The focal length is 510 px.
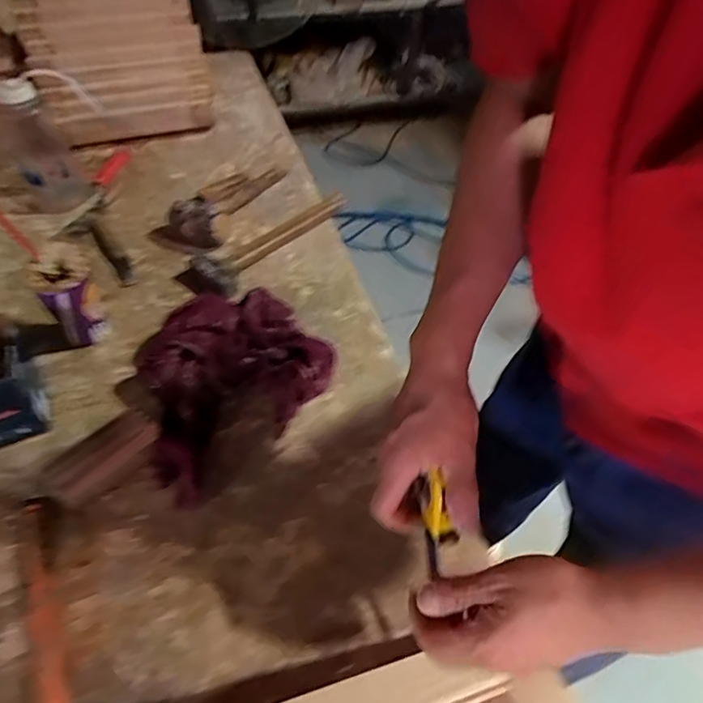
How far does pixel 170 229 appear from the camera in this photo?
1.01 metres

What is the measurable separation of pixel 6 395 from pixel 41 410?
91mm

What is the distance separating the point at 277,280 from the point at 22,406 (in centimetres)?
43.7

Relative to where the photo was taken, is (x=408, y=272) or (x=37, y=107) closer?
(x=37, y=107)

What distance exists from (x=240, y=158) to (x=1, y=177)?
1.929 ft

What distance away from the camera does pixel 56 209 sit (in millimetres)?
1113

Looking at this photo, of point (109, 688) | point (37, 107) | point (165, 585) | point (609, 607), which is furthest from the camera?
point (37, 107)

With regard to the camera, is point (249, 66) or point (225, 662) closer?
point (225, 662)

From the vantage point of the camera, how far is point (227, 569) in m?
0.56

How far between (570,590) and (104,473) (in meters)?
0.52

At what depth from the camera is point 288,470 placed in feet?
2.17

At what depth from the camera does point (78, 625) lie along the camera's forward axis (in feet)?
1.72

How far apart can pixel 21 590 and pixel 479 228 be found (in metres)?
0.59

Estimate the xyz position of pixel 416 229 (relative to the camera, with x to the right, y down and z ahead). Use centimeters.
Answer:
(31.7, -59.2, 248.1)

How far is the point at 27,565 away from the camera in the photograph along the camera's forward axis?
22.00 inches

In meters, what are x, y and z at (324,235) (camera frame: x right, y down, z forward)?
(-0.054, -0.230, 1.009)

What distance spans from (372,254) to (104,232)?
143.7 centimetres

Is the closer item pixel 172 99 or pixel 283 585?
pixel 283 585

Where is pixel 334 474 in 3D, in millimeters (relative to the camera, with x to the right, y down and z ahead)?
(-22, 157, 654)

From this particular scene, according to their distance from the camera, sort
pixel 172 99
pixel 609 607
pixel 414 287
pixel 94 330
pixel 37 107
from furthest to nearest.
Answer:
pixel 414 287 > pixel 172 99 > pixel 37 107 > pixel 94 330 > pixel 609 607

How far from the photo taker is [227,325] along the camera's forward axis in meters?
0.78

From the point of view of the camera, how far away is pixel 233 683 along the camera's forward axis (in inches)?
19.37

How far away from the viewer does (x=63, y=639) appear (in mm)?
513
